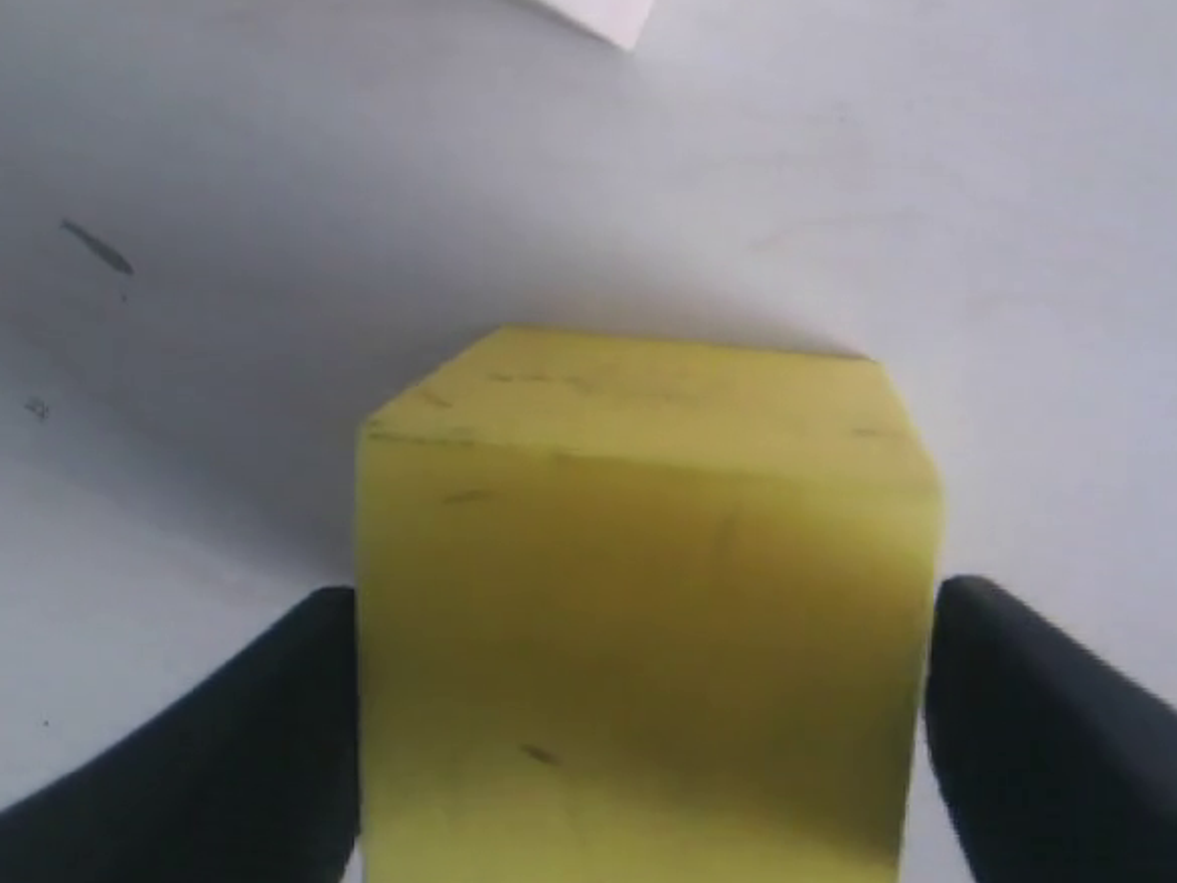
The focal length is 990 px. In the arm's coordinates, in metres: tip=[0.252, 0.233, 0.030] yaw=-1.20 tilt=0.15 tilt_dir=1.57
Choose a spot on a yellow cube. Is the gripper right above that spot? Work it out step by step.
Yellow cube: at (646, 558)
Spot straight below the gripper: (654, 658)
Offset right in the image ≈ 0.000 m
Offset up in the image ≈ 0.020 m
Image right, in the arm's axes = (cos(yaw), sin(yaw)) = (cos(-1.20), sin(-1.20)) = (0.362, -0.932)
Image up, in the arm's axes = (-sin(yaw), cos(yaw)) = (0.932, 0.362)
Move = offset right * image right + offset up * image up = 0.000 * (0.362, -0.932) + 0.020 * (0.932, 0.362) = (0.019, 0.007) m
Target = tip + move = (0.252, 0.233) + (0.019, 0.007) = (0.271, 0.240) m
Length of the move = sqrt(0.019^2 + 0.007^2) = 0.02025 m
Lined up (within 0.02 m)? 0.02025 >= 0.02, so no
